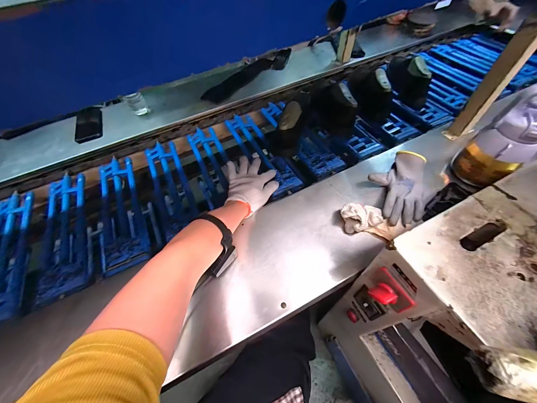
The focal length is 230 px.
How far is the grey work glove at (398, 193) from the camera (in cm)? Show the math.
Edge pixels: (404, 150), (404, 226)
True size ≈ 17.6 cm
Apparent size = 226 − 150 = 76 px
Depth = focal length × true size ÷ apparent size = 230 × 17.6 ÷ 76 = 53.3 cm
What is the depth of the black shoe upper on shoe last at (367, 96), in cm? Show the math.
Edge pixels: (361, 68), (383, 123)
True size ≈ 20.2 cm
Apparent size = √((383 − 361)² + (123 − 68)²) = 59 px
Depth = focal length × true size ÷ apparent size = 230 × 20.2 ÷ 59 = 78.7 cm
